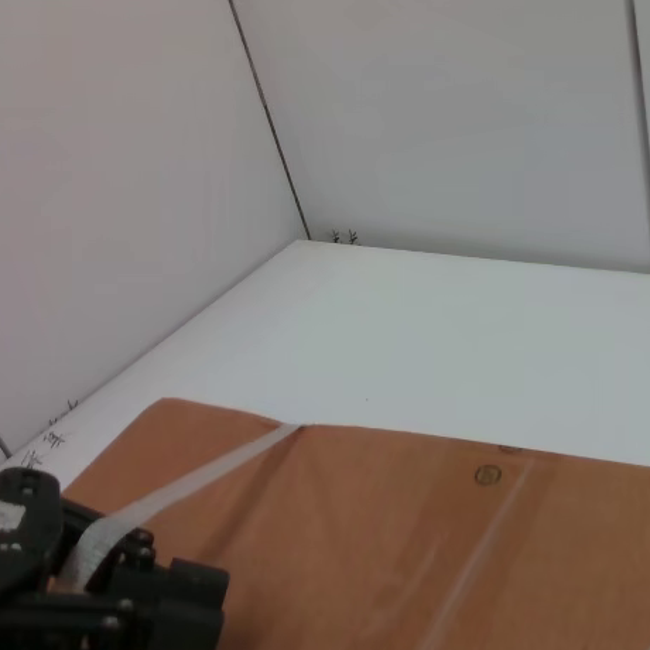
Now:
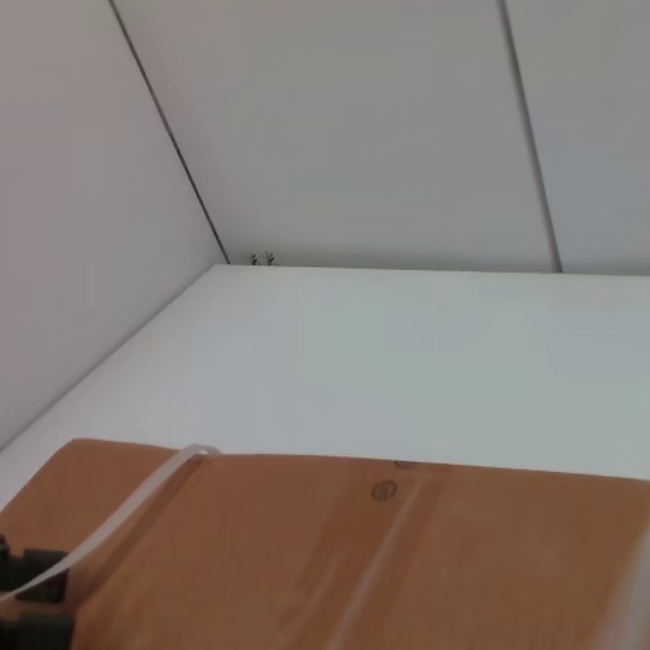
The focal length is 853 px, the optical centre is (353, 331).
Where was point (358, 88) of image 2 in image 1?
[466, 68]
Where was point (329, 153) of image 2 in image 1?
[428, 134]
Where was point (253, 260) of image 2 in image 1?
[335, 238]
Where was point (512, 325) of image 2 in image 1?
[608, 323]
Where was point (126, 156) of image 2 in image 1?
[221, 123]
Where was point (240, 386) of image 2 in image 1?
[321, 362]
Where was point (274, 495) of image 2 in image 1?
[371, 469]
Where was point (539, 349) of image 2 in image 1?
[637, 350]
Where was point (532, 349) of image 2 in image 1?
[629, 349]
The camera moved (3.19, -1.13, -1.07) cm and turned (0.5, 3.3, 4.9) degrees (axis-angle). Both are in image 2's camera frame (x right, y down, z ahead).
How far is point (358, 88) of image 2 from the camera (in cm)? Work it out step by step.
Same point in image 1: (466, 68)
Lens distortion: small
Corrected for the turn = (466, 68) rotated by (-0.5, -3.3, -4.9) degrees = (394, 71)
Disparity in x = 394 - 358 = 36 px
Pixels from centre = 394 - 353 = 41 px
Depth = (focal length × move right - pixels from centre × move ahead) / disparity = (853 × 3.19 - 41 × (-1.07)) / 36 = (2721.07 - (-43.87)) / 36 = 2764.94 / 36 = 76.8 cm
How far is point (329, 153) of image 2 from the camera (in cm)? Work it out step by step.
Same point in image 1: (428, 134)
Lens distortion: small
Corrected for the turn = (428, 134) rotated by (-0.5, -3.3, -4.9) degrees = (362, 139)
Disparity in x = 362 - 329 = 33 px
Pixels from centre = 362 - 353 = 9 px
Depth = (focal length × move right - pixels from centre × move ahead) / disparity = (853 × 3.19 - 9 × (-1.07)) / 33 = (2721.07 - (-9.63)) / 33 = 2730.7 / 33 = 82.7 cm
